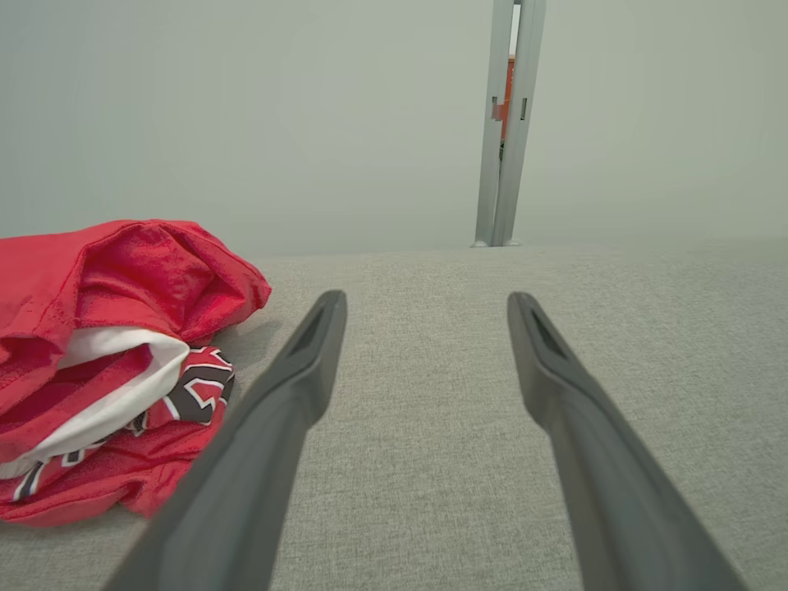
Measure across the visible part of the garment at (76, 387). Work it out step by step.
Physical size ≈ 14.3 cm
Opposite edges: (59, 233), (91, 516)
Apparent size = √((91 - 59)² + (516 - 233)²) = 285 px
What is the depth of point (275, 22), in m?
0.57
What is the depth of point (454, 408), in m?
0.25
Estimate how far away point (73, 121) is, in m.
0.61
